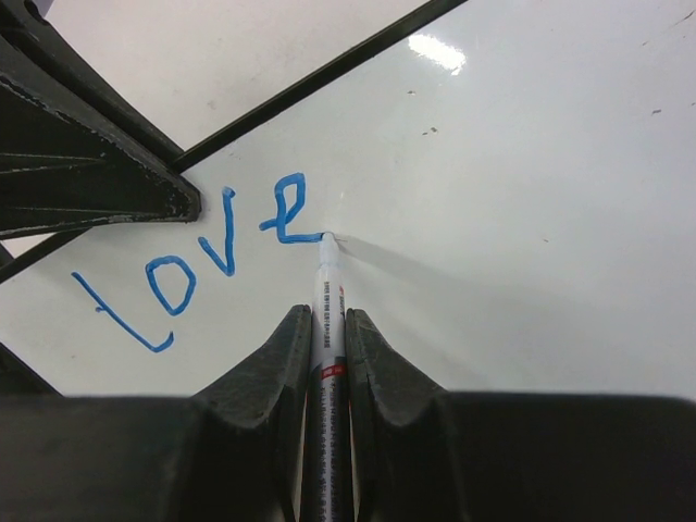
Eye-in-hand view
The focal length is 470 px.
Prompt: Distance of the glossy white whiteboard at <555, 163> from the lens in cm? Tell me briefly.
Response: 16.9 centimetres, roughly.

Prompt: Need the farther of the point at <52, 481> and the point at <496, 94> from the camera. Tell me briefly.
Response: The point at <496, 94> lies farther out.

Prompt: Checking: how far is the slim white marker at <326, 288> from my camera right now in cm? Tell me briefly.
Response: Roughly 14.8 centimetres.

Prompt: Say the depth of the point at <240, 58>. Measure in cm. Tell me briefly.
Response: Maybe 39.0 centimetres.

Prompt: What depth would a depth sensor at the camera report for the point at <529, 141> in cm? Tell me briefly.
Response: It's about 16.6 centimetres away.

